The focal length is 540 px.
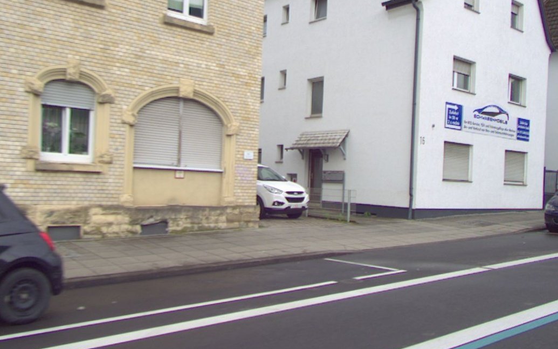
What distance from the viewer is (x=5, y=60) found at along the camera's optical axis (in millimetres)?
9621

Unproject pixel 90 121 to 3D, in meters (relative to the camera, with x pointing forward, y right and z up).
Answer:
(10.91, -3.95, 1.08)

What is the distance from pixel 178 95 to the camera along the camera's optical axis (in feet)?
40.5

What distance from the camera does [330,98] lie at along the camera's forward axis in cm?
2126

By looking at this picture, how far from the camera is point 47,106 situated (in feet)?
35.3

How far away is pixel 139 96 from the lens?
1147cm

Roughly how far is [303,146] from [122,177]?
11.0 m

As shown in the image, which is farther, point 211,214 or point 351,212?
point 351,212

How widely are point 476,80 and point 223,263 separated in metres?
14.8

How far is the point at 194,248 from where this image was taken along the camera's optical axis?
10239 millimetres

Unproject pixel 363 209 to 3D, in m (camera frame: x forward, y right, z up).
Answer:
(19.92, 3.03, -1.21)

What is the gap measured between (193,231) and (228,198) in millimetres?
1404

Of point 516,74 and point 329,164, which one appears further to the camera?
point 516,74

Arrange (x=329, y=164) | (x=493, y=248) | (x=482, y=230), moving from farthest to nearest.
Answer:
(x=329, y=164) → (x=482, y=230) → (x=493, y=248)

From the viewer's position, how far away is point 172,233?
11.7 metres

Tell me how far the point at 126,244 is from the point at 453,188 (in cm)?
1307

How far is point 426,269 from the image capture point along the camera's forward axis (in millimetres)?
9176

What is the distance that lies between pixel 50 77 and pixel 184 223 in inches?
166

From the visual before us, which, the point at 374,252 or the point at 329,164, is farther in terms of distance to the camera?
the point at 329,164

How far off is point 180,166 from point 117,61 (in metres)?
2.69

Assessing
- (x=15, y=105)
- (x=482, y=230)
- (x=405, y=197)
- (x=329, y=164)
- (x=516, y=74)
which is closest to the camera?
(x=15, y=105)

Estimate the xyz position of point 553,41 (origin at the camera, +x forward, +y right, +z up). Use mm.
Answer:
(24504, 11921, 5596)

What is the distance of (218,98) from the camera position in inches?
505
